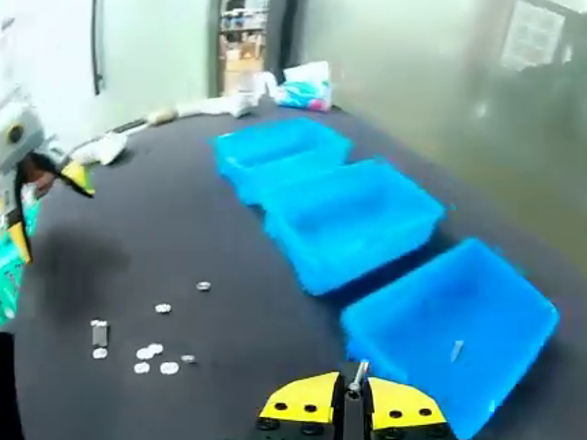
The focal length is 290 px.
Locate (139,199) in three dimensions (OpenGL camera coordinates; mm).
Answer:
(-224, 32, -372)

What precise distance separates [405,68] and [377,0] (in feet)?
0.572

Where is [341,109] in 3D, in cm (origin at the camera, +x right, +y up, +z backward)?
(10.6, 26.9, -65.5)

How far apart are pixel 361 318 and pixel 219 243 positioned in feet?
0.598

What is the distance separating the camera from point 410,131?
499 mm

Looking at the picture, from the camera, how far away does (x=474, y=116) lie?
1.219 ft

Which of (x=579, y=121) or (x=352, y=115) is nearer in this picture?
(x=579, y=121)

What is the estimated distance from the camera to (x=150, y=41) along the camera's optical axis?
50.19 inches

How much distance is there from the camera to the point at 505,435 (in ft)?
0.431

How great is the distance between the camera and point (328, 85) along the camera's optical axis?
58.7 cm

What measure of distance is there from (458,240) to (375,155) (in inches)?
8.62

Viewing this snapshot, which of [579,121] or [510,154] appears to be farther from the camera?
[510,154]

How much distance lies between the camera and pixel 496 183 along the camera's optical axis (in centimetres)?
37.3

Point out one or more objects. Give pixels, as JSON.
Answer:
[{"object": "small screw", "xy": [360, 373]}, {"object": "bolt", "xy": [100, 337]}]

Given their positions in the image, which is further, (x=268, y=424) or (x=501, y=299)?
(x=501, y=299)

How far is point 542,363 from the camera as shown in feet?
0.567

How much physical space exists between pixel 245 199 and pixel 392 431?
31.4 centimetres

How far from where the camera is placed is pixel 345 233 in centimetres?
31.6
